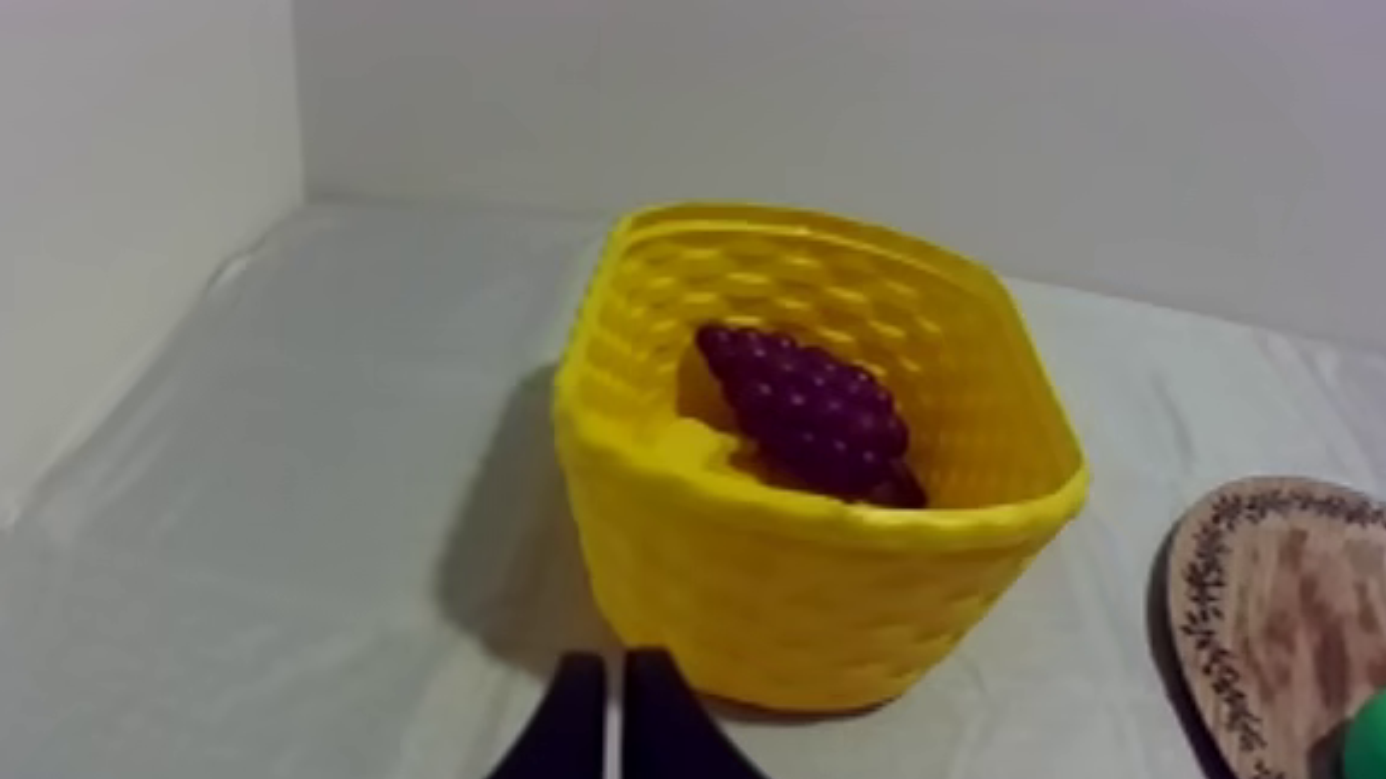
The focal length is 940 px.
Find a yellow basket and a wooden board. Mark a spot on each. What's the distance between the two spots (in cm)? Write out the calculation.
Yellow basket: at (803, 594), depth ≈ 28.5 cm
Wooden board: at (1288, 543), depth ≈ 38.9 cm
Offset across the image ≈ 30.0 cm
Depth offset = 38.9 - 28.5 = 10.4 cm
Distance = √(offset across the image² + depth offset²) = √(30.0² + 10.4²) = 31.8 cm
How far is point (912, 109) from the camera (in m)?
0.597
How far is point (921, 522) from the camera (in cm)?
26.1
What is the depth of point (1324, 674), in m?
0.321
